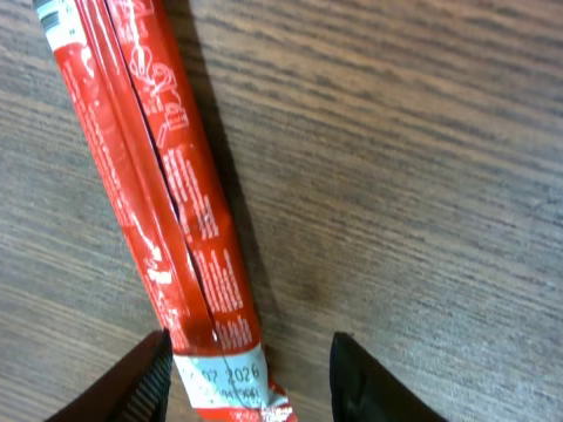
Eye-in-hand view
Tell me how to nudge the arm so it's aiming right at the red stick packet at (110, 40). 2.9 cm to the left, 7.0 cm up
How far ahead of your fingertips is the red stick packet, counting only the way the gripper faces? ~1.5 cm
